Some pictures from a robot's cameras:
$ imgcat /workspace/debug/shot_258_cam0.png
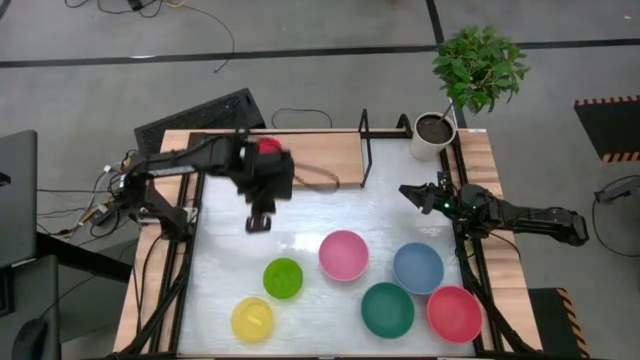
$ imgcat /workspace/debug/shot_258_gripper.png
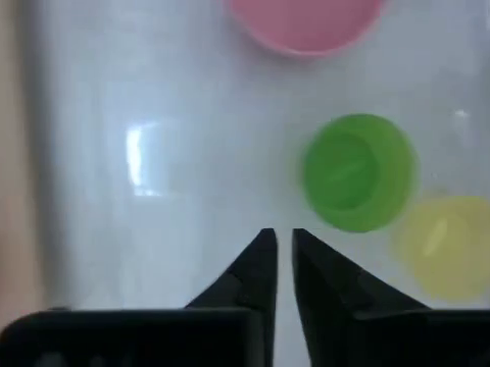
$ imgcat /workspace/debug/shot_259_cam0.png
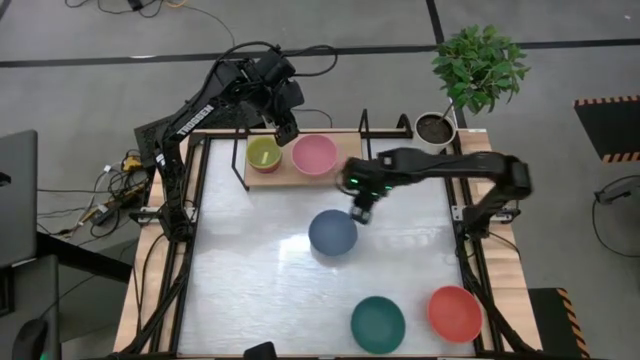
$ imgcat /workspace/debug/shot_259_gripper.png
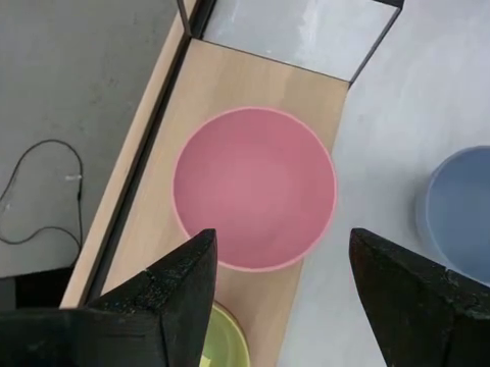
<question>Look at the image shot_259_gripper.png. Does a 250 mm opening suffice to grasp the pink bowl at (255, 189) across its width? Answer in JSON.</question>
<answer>{"result": true}</answer>
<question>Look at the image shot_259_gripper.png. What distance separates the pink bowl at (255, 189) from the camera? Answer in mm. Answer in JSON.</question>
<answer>{"result_mm": 363}</answer>
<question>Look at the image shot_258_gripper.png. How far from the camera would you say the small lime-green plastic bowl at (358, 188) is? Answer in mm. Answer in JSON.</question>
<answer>{"result_mm": 375}</answer>
